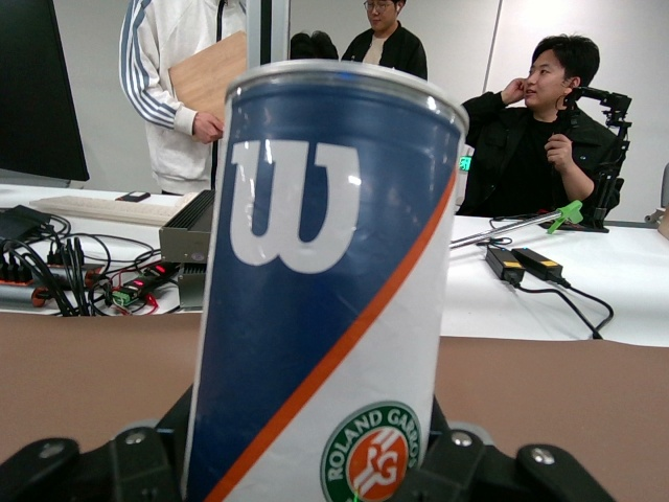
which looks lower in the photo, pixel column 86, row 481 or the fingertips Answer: pixel column 86, row 481
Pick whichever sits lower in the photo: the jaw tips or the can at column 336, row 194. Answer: the jaw tips
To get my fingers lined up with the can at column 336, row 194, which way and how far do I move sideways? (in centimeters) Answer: right 1.0 cm
